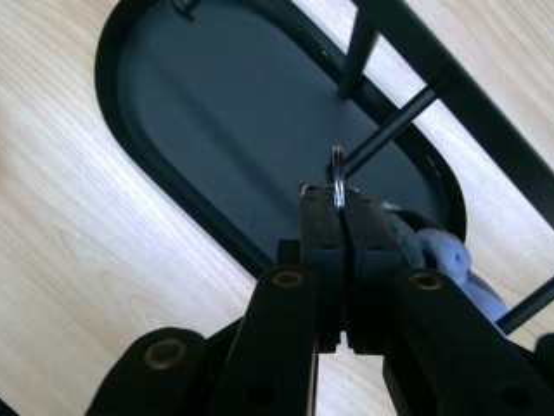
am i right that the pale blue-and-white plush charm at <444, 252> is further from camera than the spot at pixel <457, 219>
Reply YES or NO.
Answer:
NO
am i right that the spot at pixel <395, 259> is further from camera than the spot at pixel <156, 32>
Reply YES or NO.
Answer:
NO
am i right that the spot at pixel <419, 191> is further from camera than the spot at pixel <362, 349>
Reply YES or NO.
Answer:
YES
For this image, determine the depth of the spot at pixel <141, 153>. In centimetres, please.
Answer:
about 29.6 cm
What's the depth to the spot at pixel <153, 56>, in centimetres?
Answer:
about 29.0 cm
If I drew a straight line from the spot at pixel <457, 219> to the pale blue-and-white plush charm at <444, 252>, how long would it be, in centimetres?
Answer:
about 16.4 cm
